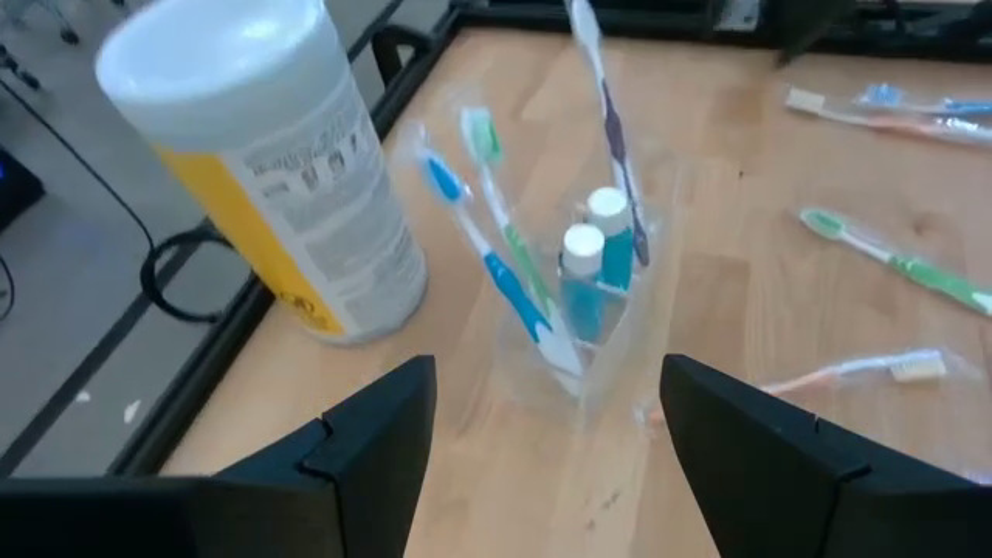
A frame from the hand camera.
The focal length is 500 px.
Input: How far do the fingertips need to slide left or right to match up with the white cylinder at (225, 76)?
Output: About 12 cm left, I think.
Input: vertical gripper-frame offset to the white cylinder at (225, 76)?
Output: 7 cm up in the tool frame.
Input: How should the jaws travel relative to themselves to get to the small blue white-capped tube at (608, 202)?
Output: Roughly 5 cm right, 0 cm up and 19 cm forward.
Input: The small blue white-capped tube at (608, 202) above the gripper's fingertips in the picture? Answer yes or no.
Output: Yes.
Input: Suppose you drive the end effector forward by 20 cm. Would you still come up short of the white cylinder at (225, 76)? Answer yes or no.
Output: No.
